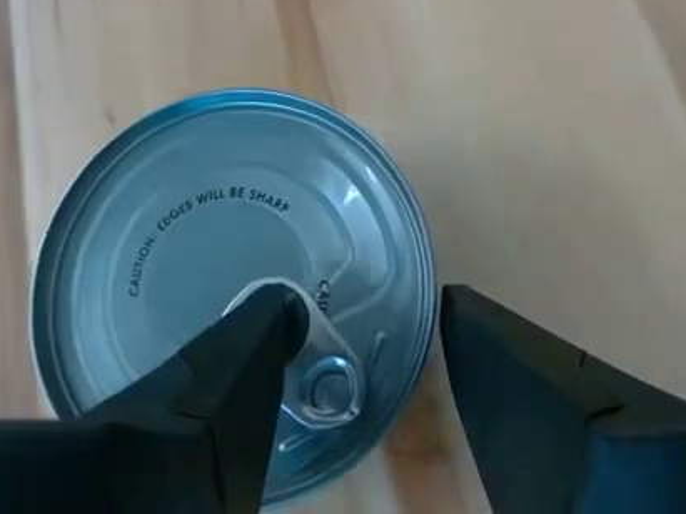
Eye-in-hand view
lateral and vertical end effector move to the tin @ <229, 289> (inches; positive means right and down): (-1.1, -0.1)
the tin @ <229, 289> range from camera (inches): 4.4
